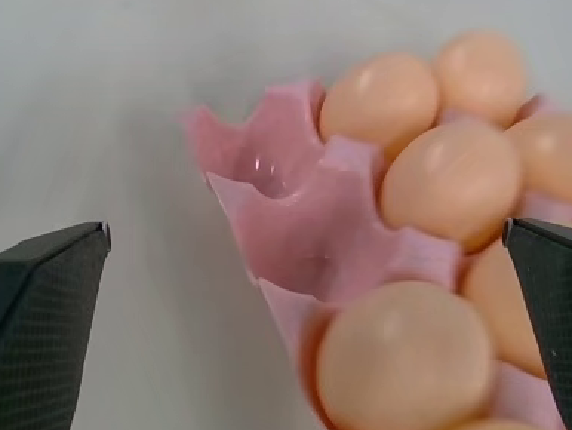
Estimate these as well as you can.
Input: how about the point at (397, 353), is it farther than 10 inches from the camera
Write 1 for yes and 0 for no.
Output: 0
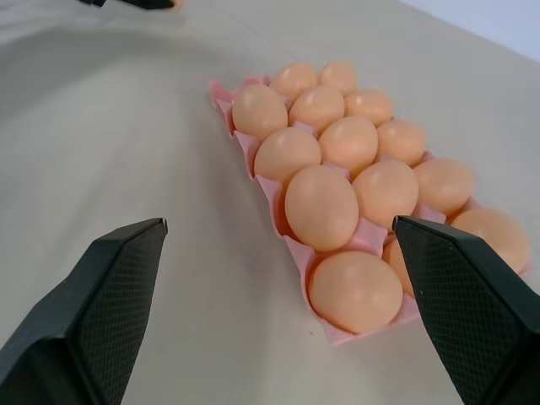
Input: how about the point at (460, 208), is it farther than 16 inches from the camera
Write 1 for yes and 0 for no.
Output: 0
